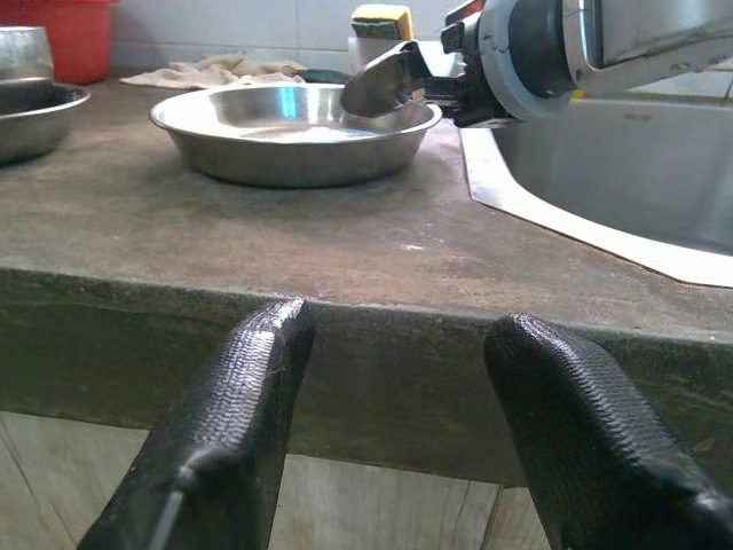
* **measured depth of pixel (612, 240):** 7.8 in
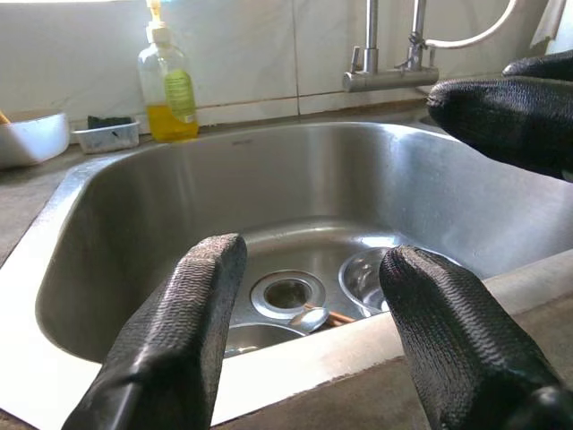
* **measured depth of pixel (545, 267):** 7.4 in
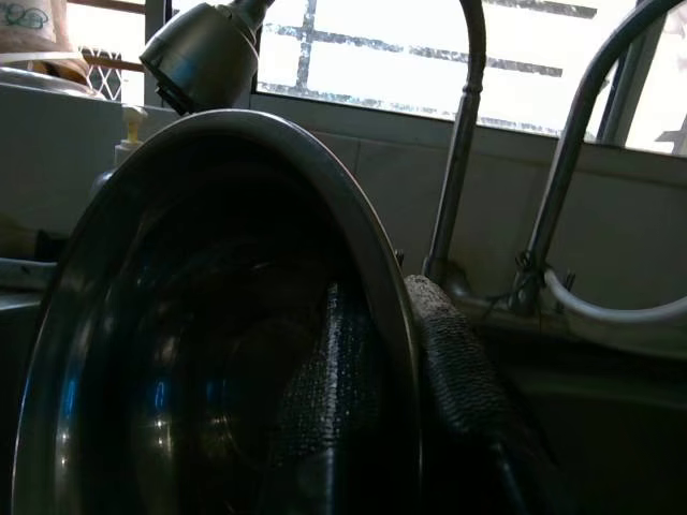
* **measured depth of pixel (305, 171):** 3.4 in
